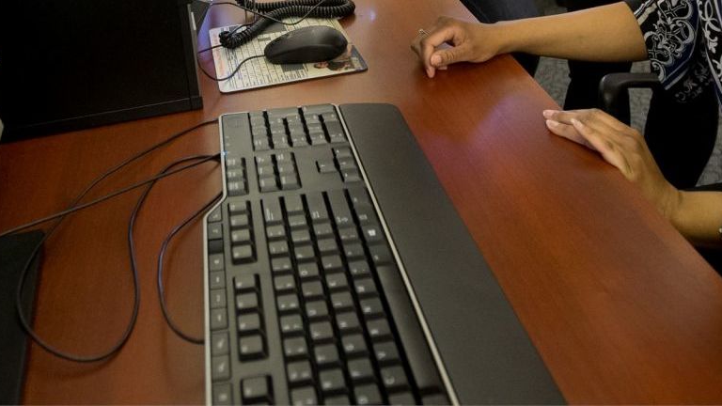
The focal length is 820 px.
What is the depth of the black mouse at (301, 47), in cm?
106.2
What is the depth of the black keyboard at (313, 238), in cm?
58.5
